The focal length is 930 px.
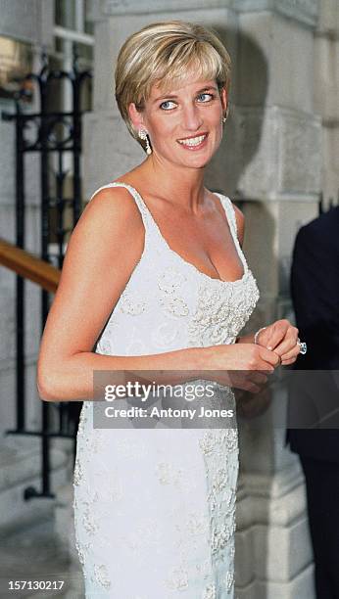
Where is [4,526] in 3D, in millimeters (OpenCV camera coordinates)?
(-891, 1224, 5047)

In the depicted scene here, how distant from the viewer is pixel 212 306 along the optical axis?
228cm

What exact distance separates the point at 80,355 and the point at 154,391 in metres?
0.27

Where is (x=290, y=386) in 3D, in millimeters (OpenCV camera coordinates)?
(471, 337, 3637)

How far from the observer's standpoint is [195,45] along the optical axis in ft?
7.11

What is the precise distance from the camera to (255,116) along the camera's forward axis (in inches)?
153

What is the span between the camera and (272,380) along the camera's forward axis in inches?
157

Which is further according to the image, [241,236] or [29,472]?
[29,472]

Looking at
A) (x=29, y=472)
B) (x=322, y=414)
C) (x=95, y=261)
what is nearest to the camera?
(x=95, y=261)

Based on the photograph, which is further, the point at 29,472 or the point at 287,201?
the point at 29,472

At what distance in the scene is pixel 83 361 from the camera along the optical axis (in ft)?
6.71

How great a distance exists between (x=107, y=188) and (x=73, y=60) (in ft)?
9.43

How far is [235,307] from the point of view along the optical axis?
2367mm

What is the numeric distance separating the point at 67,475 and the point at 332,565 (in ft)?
7.72

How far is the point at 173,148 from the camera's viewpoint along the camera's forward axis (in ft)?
7.39

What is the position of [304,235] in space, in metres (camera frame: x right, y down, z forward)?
(0.48, -0.23, 3.34)

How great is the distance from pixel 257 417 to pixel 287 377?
217mm

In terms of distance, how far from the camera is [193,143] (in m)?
2.24

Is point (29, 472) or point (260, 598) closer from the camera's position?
point (260, 598)

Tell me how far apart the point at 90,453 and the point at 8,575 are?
2200 millimetres

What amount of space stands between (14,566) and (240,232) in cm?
244

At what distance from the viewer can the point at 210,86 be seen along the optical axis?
2.21 meters

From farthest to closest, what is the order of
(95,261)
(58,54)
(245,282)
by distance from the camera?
(58,54), (245,282), (95,261)
